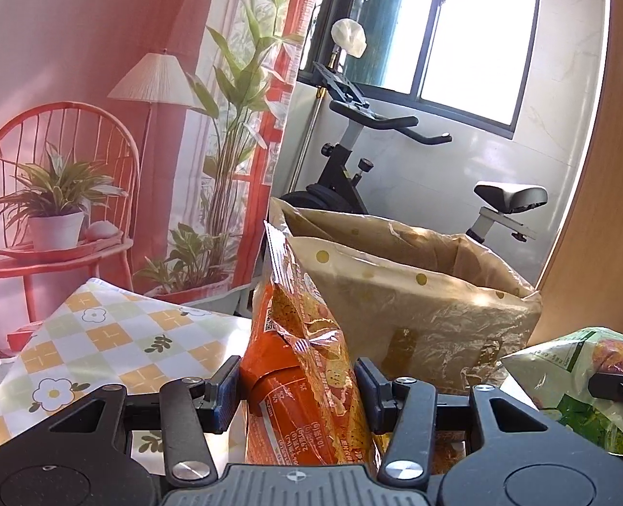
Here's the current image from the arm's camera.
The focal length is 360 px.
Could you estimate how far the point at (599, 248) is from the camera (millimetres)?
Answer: 573 mm, roughly.
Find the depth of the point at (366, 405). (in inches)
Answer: The depth is 4.3 in.
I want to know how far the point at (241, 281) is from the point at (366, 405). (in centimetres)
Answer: Roughly 117.3 cm.
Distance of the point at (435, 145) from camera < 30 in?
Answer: No.
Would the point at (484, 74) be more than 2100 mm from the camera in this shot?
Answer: No.
